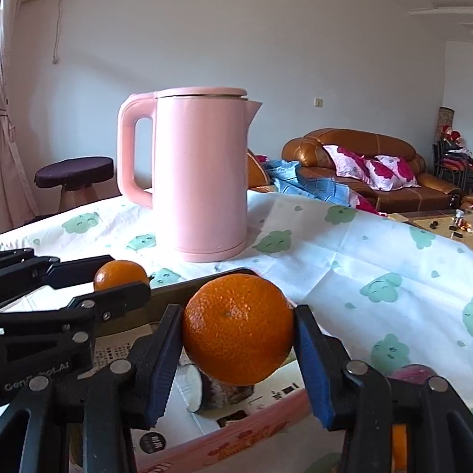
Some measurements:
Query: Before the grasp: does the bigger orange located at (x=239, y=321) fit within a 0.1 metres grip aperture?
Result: Yes.
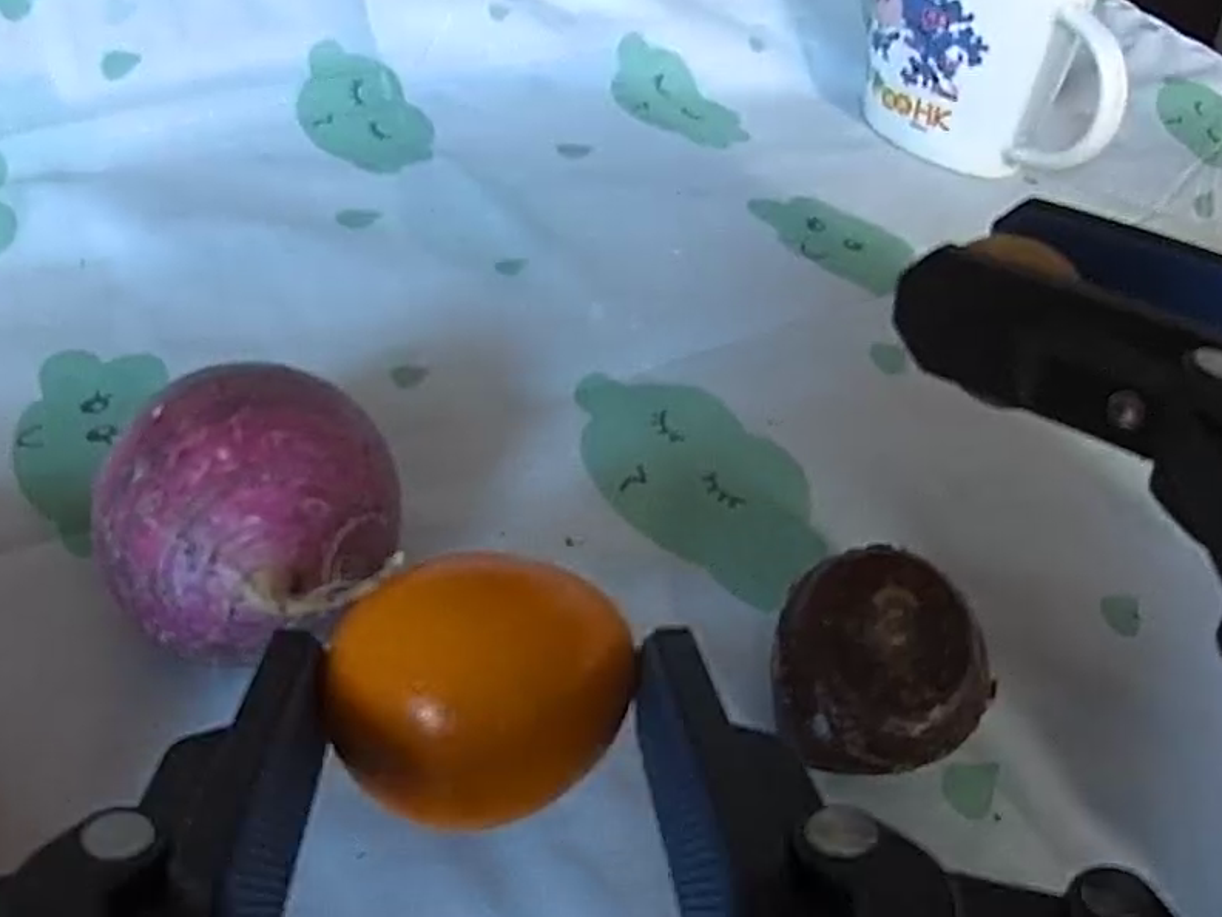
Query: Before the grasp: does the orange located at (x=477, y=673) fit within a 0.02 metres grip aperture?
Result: No.
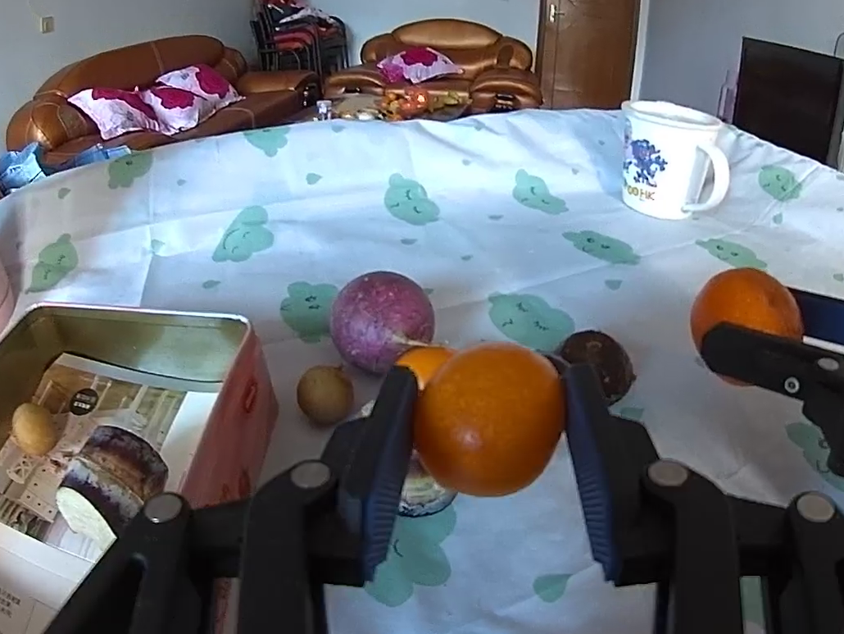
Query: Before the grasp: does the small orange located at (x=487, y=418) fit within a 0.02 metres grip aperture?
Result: No.
